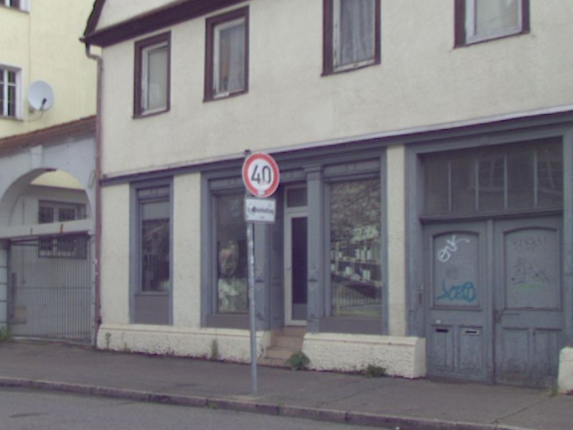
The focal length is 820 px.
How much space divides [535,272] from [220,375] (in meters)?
4.83

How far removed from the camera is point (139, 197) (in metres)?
16.7

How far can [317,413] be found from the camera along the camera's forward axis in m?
9.90

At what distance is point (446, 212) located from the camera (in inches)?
508

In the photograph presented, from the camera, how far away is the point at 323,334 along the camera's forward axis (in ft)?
45.0

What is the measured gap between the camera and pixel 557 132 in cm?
1180

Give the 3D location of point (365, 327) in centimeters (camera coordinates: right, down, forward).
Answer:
(121, 173, 1333)

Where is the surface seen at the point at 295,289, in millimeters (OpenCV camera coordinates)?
(137, 1301, 15068)

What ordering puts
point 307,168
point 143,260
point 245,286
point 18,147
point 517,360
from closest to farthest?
1. point 517,360
2. point 307,168
3. point 245,286
4. point 143,260
5. point 18,147

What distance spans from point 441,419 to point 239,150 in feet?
23.1

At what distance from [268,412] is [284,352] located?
4008mm

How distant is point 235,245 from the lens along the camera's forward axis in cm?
1526

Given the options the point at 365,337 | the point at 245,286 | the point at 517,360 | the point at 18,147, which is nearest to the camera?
the point at 517,360

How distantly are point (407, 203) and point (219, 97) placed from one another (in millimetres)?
4434

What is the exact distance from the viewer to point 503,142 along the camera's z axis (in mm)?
12340

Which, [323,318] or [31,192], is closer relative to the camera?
[323,318]

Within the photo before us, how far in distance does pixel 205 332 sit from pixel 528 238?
19.5 ft

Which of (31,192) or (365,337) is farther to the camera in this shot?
(31,192)

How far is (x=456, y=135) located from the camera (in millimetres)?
12613

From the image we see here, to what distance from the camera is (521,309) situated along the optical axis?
1214 centimetres

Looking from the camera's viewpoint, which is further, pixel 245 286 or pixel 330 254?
pixel 245 286

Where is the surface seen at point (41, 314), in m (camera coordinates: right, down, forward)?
(-6.54, 2.59, 21.31)

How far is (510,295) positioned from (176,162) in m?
6.77
